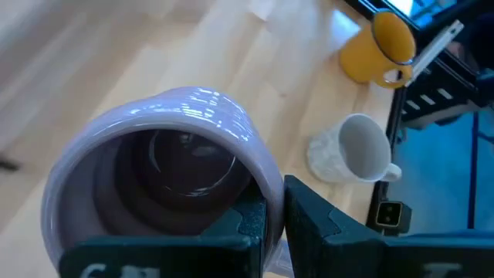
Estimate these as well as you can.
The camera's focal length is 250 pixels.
> Pick the farther one: the yellow mug seen at column 378, row 51 or the lilac mug seen at column 122, row 128.
the yellow mug
> The pale mug seen at column 349, row 150 less wide than 20 cm?
yes
> What's the distance to the pale mug seen at column 349, row 150 from the camera position?
~45.0 cm
